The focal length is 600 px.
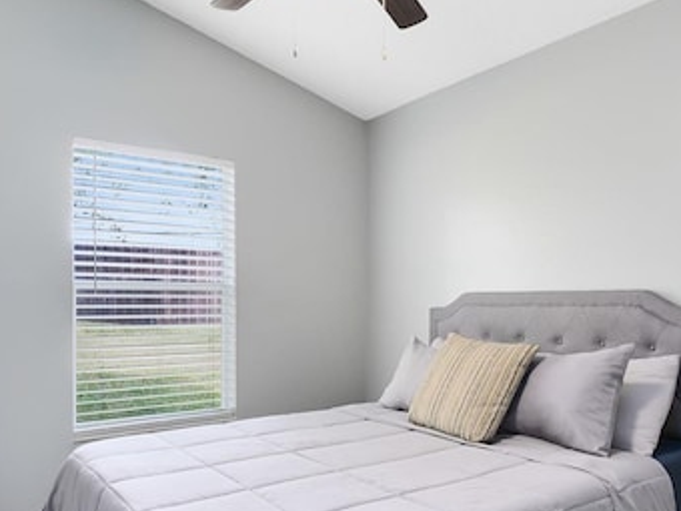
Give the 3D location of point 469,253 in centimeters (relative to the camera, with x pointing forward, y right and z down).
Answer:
(358, 77, 0)

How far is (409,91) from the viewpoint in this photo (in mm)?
3906

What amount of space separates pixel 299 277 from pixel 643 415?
2310 millimetres

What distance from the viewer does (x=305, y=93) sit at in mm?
4135

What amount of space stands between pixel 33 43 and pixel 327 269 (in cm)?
212

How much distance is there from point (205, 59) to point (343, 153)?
1113 mm

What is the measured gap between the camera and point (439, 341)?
131 inches

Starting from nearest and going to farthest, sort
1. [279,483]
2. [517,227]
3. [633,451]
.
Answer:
1. [279,483]
2. [633,451]
3. [517,227]

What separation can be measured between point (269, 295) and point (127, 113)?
1348 millimetres

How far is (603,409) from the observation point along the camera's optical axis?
2273 millimetres

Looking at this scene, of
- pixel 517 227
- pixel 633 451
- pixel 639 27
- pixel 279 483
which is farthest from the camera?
pixel 517 227

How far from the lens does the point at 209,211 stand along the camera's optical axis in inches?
147

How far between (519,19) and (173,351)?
2.60 metres

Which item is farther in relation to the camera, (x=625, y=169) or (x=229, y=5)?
(x=625, y=169)

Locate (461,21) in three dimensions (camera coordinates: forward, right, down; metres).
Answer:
(3.10, 0.61, -1.16)

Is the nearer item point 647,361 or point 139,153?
point 647,361

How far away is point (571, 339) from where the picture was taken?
2847 millimetres

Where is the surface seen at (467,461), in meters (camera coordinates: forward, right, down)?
(2.11, 0.46, 0.75)

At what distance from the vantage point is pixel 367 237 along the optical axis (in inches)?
172

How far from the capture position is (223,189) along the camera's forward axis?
379 cm

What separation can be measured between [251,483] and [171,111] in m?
2.41

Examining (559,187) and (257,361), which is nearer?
(559,187)

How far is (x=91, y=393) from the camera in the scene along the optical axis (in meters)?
3.25
